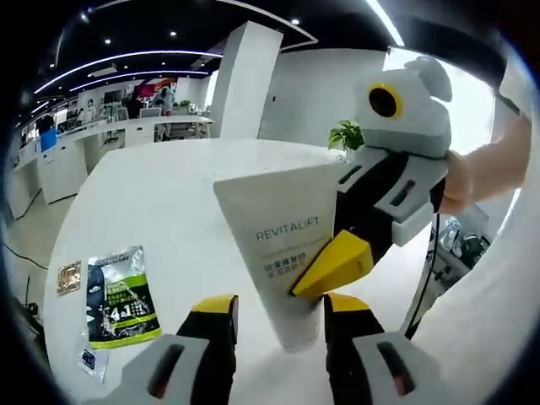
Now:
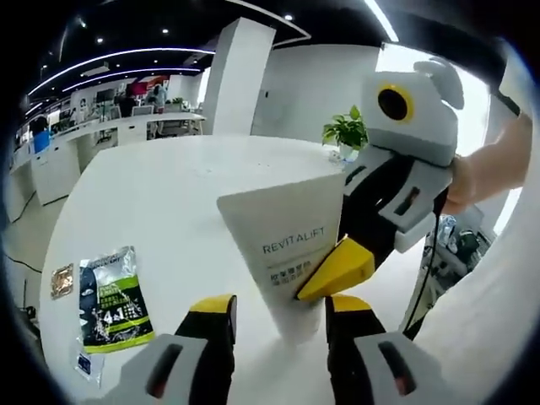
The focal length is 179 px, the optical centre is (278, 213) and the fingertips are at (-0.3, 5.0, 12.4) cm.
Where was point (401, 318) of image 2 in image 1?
[401, 322]
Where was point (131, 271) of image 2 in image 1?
[139, 269]
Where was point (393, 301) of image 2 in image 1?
[394, 305]
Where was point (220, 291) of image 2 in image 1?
[222, 292]
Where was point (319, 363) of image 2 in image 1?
[318, 365]
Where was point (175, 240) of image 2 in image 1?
[182, 241]
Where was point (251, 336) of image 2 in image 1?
[253, 340]
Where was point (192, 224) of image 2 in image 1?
[198, 226]
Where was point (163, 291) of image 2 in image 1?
[170, 290]
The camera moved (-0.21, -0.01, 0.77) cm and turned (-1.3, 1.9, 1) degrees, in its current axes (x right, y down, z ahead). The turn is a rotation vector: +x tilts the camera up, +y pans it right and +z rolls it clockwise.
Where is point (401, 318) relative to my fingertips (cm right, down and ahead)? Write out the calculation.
In image 1: (401, 322)
Lens distortion: too large to triangulate
Depth ≈ 20.6 cm
Right of the camera ≈ 20.5 cm
Down from the camera ≈ 17.4 cm
Offset = (right, down, depth) - fingertips = (20.5, 17.4, 20.6) - (-0.3, 5.0, 12.4) = (20.8, 12.4, 8.2) cm
Between the fingers? no
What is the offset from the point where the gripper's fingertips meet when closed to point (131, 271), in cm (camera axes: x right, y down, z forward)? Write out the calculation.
In image 1: (139, 269)
Lens distortion: too large to triangulate
Depth ≈ 17.8 cm
Right of the camera ≈ -20.7 cm
Down from the camera ≈ 8.1 cm
Offset = (right, down, depth) - fingertips = (-20.7, 8.1, 17.8) - (-0.3, 5.0, 12.4) = (-20.4, 3.1, 5.4) cm
Between the fingers? no
